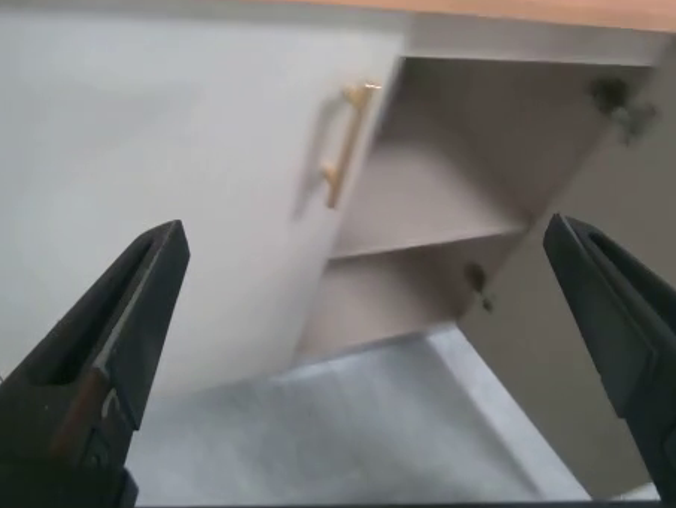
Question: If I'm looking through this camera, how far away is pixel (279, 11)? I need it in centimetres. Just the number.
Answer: 35.5

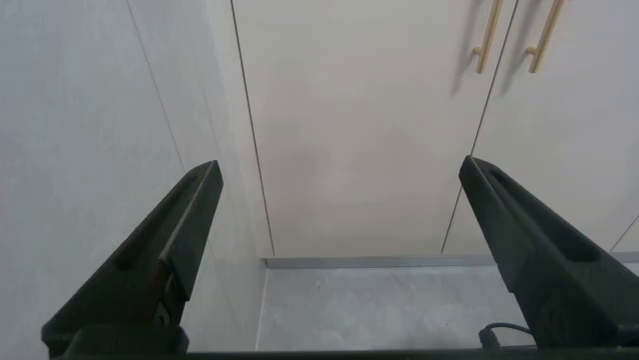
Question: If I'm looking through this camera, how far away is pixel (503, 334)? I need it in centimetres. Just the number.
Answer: 72.0

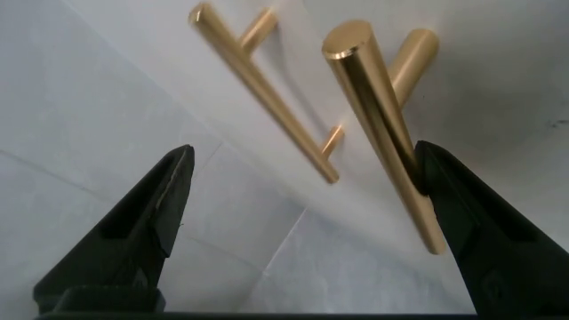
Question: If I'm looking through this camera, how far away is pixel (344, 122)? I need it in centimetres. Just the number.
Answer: 19.1

